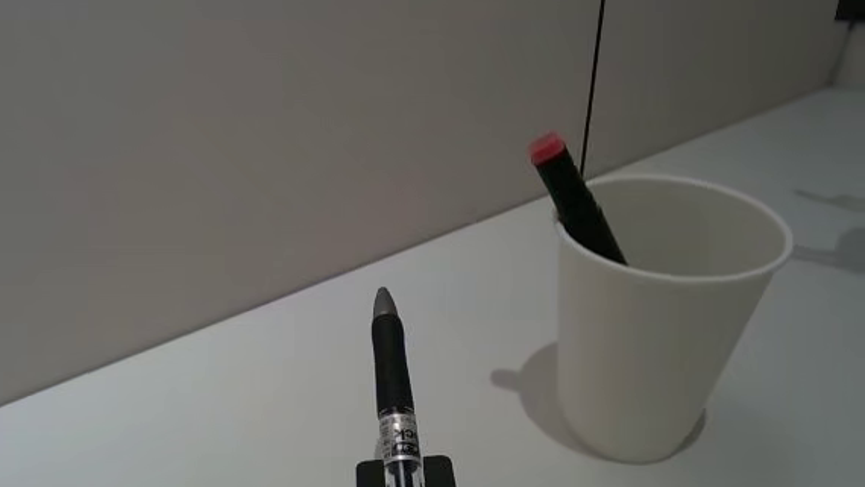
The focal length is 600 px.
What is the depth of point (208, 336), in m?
0.375
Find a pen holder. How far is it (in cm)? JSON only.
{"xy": [660, 314], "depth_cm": 21.9}
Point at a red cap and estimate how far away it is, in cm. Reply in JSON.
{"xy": [547, 149], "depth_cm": 22.3}
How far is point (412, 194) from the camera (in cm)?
43.4
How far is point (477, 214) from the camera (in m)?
0.482
